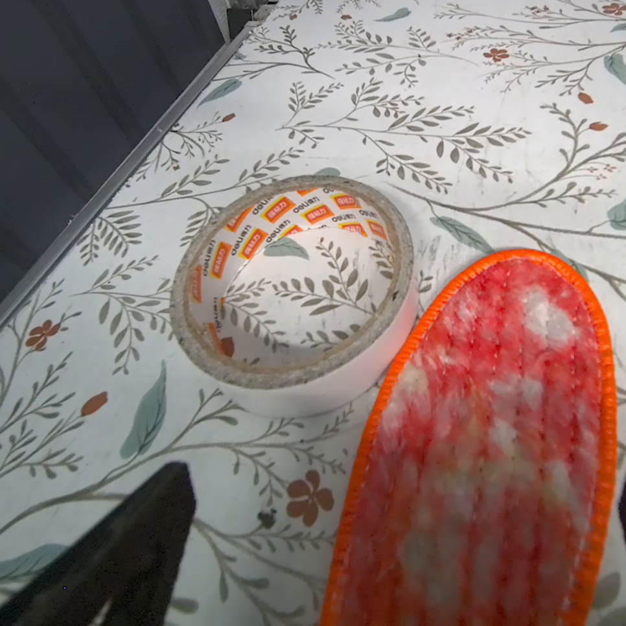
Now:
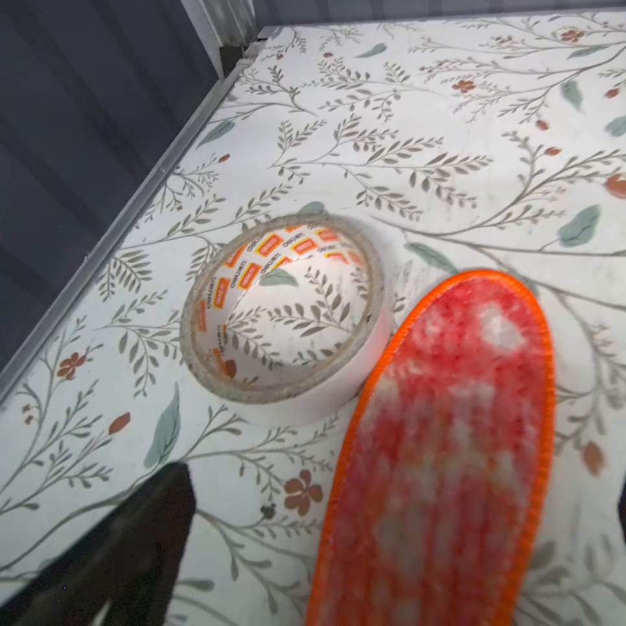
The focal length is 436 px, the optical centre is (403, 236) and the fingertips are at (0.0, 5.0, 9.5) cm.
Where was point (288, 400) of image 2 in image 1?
[297, 386]
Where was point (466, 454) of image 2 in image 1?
[510, 462]
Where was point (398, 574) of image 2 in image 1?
[429, 607]
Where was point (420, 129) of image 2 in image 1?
[448, 97]
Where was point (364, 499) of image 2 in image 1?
[387, 510]
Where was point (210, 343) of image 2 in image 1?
[205, 315]
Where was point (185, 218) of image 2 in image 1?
[182, 179]
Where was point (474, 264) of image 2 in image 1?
[511, 244]
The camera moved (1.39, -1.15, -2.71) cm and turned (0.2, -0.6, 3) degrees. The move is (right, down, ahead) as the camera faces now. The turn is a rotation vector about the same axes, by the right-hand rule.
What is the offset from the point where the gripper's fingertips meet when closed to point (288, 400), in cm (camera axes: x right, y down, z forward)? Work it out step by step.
In image 1: (297, 386)
Lens distortion: small
Without the rotation = (297, 386) rotated by (-0.2, 0.6, -3) degrees = (310, 393)
Shift in x = 310 - 288 = 22 px
Pixels from centre = 310 - 403 = -93 px
Depth = (focal length · move right - pixels from centre · move ahead) / shift = (436 · 1.39 - (-93) · (-2.71)) / 22 = (606.04 - 252.03) / 22 = 354.01 / 22 = 16.1 cm
Right of the camera ≈ -4.3 cm
Down from the camera ≈ 5.7 cm
Offset = (right, down, depth) - fingertips = (-4.3, 5.7, 16.1) - (0.0, 5.0, 9.5) = (-4.3, 0.7, 6.6) cm
Would closing now pinch that exact spot? no
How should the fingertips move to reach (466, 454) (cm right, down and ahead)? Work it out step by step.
In image 1: (510, 462)
Lens distortion: small
Without the rotation = (510, 462) rotated by (-0.2, 0.6, -3) degrees = (527, 459)
Shift in x = 527 - 466 = 61 px
Pixels from centre = 527 - 403 = 124 px
Depth = (focal length · move right - pixels from centre · move ahead) / shift = (436 · 1.39 - 124 · (-2.71)) / 61 = (606.04 - (-336.04)) / 61 = 942.08 / 61 = 15.4 cm
Right of the camera ≈ 2.2 cm
Down from the camera ≈ 7.2 cm
Offset = (right, down, depth) - fingertips = (2.2, 7.2, 15.4) - (0.0, 5.0, 9.5) = (2.2, 2.2, 5.9) cm
Would closing now pinch that exact spot? no
